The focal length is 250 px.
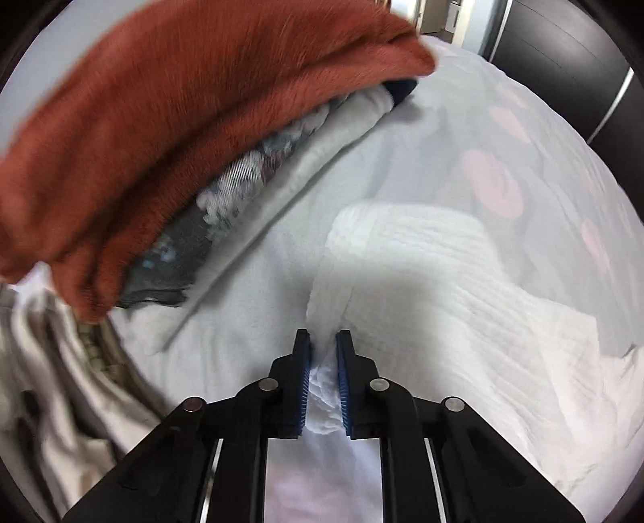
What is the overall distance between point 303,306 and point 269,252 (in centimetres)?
2.7

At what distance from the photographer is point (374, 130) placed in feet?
0.412

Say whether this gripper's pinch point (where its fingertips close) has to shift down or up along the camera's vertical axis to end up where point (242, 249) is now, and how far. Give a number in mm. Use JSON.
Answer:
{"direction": "up", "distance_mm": 45}

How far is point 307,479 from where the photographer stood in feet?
0.259

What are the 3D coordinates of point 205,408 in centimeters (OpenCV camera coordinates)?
(-3.6, 4.2, 6.3)

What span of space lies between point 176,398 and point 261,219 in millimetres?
95

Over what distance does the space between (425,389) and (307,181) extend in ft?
0.374

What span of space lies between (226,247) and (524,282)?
15.5 centimetres

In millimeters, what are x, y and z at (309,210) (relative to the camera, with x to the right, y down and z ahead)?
(-5, -29, 111)

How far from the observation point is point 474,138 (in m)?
0.131

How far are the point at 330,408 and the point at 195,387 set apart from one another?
6.0 cm

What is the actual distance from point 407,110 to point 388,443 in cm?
17.7

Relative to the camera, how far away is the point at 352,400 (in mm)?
71

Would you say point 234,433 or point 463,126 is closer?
point 234,433

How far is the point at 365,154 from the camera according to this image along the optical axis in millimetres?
120

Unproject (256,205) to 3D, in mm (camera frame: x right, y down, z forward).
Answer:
(-29, -31, 107)

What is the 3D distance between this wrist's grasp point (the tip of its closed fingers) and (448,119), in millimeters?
169

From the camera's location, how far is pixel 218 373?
9.3 centimetres

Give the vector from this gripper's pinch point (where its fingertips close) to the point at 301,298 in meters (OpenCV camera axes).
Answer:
(-0.008, -0.024, -0.028)

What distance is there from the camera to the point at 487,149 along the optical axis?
128 millimetres

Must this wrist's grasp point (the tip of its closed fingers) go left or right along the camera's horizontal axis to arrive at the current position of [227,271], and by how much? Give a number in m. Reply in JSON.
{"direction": "left", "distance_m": 0.041}

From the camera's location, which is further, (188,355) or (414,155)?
(414,155)

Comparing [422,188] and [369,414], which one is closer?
[369,414]

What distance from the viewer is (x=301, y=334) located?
0.099 m

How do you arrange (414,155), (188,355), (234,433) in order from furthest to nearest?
(414,155)
(188,355)
(234,433)

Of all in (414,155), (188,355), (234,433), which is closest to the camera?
(234,433)

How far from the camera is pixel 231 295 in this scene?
0.329 ft
